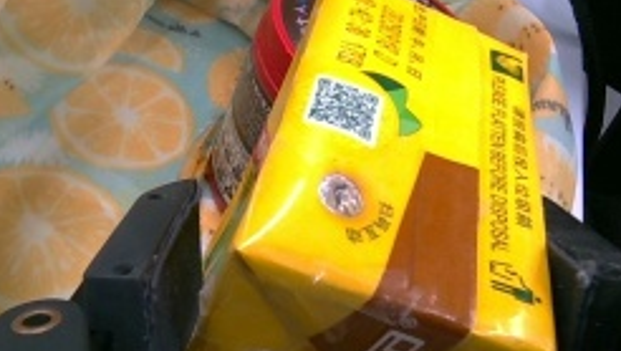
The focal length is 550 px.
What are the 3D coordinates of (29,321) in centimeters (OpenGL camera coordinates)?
(-3.5, -1.8, -6.4)

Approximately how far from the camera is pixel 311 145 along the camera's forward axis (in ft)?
0.21

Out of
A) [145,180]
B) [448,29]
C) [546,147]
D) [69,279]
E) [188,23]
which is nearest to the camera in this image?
[448,29]

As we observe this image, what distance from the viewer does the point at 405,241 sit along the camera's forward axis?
0.06 metres

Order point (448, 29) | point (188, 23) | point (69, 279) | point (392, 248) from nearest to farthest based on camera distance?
point (392, 248)
point (448, 29)
point (69, 279)
point (188, 23)

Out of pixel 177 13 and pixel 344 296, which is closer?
pixel 344 296

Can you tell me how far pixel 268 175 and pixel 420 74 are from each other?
3.0cm

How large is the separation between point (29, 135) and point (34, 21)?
0.123ft

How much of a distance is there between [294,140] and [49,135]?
5.64 inches

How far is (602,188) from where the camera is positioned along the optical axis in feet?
1.23

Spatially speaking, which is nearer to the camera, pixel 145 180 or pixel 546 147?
pixel 546 147

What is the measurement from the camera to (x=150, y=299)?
0.218 ft

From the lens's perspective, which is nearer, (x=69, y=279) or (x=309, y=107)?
(x=309, y=107)

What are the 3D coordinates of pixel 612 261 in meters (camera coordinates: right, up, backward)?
(0.038, -0.011, -0.070)

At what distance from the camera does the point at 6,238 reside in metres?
0.15

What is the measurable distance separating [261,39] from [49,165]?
0.273 ft

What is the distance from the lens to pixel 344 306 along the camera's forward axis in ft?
0.21

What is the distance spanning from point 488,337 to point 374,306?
0.043 ft

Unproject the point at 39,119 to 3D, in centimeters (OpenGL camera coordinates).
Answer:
(-9.1, 1.8, -17.9)

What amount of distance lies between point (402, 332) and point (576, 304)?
2.2 cm

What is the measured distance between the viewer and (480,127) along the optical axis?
0.08 meters

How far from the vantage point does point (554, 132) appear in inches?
5.54

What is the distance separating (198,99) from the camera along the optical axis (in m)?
0.21
